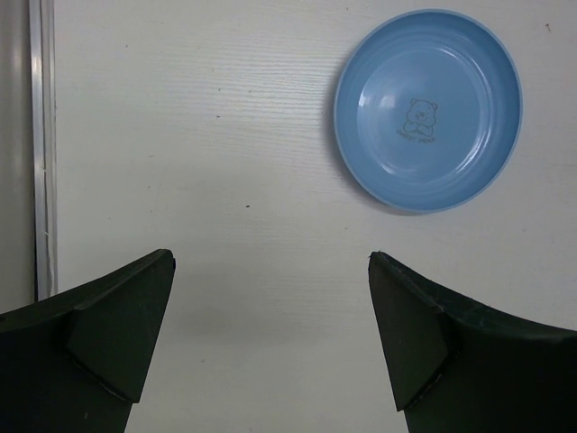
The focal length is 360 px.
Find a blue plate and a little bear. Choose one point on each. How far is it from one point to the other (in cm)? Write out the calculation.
Blue plate: pixel (429, 104), depth ≈ 37.3 cm
Little bear: pixel (421, 119), depth ≈ 37.5 cm
Gap in the image plane ≈ 1.8 cm
Depth gap = 37.5 - 37.3 = 0.2 cm
Straight-line distance = sqrt(gap in the image plane^2 + depth gap^2) = sqrt(1.8^2 + 0.2^2) = 1.8 cm
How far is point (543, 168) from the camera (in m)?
0.400
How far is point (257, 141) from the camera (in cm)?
36.6
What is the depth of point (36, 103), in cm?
34.7
